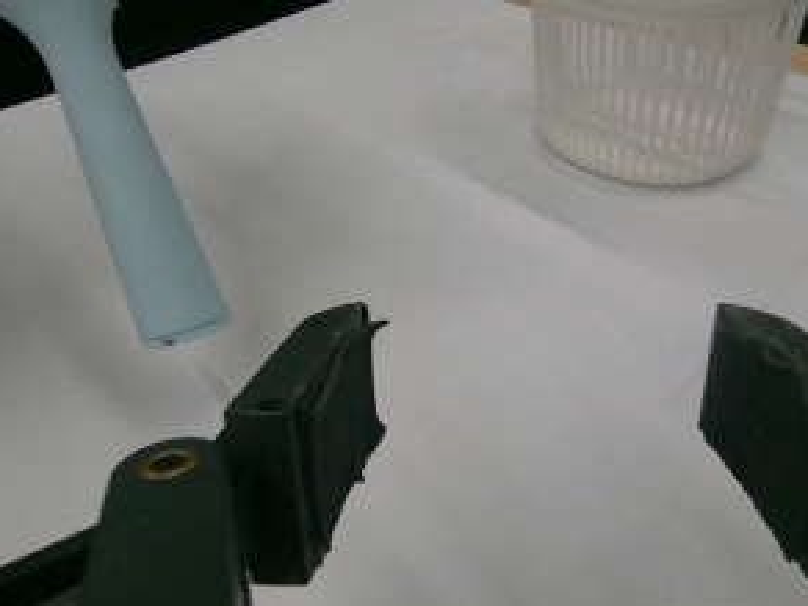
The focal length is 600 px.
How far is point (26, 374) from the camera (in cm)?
24.6
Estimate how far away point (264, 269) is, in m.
0.284
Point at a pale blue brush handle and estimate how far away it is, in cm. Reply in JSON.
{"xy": [172, 291], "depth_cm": 18.8}
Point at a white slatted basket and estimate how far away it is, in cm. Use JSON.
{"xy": [662, 70], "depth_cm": 26.1}
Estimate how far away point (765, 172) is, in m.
0.310
